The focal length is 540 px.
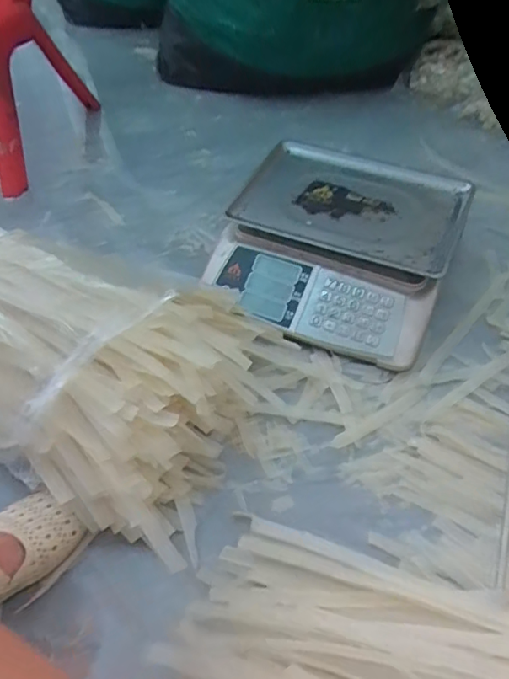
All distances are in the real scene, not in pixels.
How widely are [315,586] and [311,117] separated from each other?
3.292 ft

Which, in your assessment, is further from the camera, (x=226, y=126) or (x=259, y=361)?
(x=226, y=126)

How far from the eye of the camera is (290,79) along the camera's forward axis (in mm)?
1185

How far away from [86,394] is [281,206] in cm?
44.4

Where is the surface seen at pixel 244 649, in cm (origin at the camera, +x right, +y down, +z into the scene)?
(-0.9, 29.0, 50.2)

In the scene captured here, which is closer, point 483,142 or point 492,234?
point 492,234

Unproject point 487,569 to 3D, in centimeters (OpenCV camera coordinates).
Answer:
(25.0, 24.7, 57.7)

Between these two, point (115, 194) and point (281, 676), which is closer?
point (281, 676)

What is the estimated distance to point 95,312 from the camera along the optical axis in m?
0.60

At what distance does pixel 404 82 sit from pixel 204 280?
762mm

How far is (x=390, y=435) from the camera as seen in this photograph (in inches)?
27.31

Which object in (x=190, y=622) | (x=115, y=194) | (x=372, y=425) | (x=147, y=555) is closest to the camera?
(x=190, y=622)

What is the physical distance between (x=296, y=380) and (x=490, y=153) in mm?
745

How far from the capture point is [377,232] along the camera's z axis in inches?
31.56

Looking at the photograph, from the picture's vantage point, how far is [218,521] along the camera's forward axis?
2.045ft

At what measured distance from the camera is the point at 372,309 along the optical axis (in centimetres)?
75.8

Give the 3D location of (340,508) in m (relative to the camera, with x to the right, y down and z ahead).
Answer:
(0.102, 0.201, 0.640)

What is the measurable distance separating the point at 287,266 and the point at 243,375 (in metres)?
0.19

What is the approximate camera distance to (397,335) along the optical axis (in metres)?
0.74

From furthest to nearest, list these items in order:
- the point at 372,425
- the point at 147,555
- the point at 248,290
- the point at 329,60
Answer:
the point at 329,60, the point at 248,290, the point at 372,425, the point at 147,555

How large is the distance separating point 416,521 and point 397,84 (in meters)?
1.00

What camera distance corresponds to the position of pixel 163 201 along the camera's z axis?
3.442ft

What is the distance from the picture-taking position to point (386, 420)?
709 millimetres
